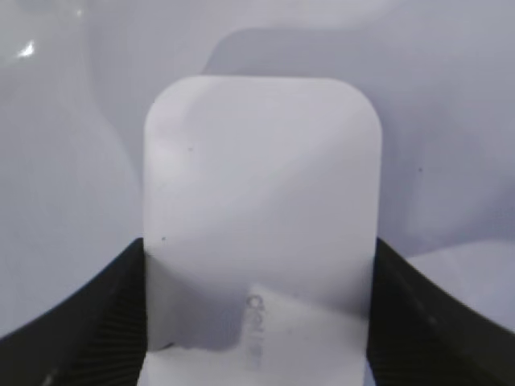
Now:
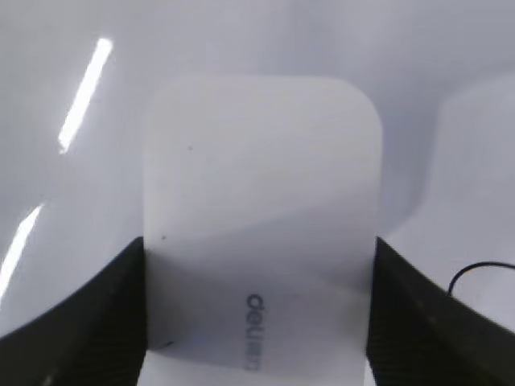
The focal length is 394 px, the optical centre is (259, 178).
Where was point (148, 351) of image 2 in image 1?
moved
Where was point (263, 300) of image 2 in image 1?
moved
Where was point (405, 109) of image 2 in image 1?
out of view
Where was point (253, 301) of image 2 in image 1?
moved
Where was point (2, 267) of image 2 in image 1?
hidden
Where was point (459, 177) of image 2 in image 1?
out of view
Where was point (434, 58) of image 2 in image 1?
out of view
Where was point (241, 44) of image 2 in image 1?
out of view
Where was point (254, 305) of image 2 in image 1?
moved
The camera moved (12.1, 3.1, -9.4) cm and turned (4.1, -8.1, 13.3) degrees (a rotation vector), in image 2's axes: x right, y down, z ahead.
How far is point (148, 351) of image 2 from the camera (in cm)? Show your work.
In image 1: it moved, so can't triangulate
Depth by eye ≈ 10.8 cm
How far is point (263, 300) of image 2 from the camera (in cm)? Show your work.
In image 1: it moved, so can't triangulate
Depth by eye ≈ 10.4 cm
